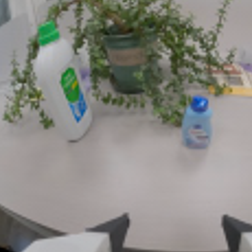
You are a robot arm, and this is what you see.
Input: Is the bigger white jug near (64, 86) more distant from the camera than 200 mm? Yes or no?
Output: yes
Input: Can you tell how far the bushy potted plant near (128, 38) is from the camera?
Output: 40.2 cm
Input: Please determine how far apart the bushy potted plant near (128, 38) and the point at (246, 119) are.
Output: 32.8 cm
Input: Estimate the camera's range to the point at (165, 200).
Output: 28.9 cm
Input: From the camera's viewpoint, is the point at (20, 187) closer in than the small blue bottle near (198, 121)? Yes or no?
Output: no
